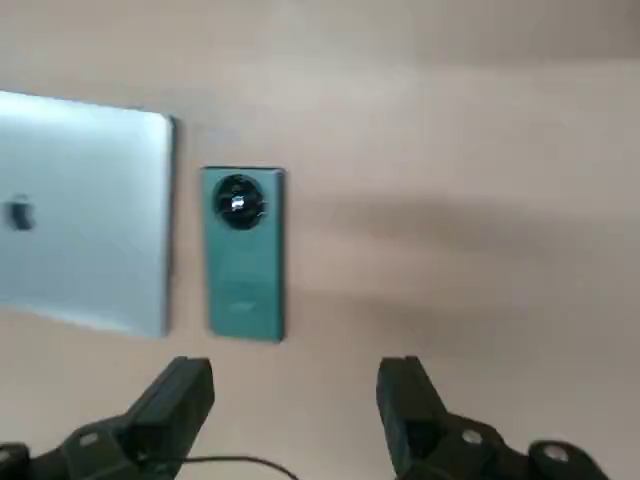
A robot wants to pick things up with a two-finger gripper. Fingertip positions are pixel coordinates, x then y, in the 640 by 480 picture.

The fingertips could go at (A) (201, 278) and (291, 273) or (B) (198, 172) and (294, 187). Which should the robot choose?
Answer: A

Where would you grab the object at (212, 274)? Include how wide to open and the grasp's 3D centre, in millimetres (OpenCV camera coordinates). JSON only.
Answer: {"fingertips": [[196, 254], [294, 260]], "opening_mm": 90, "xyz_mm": [-69, 11, 339]}

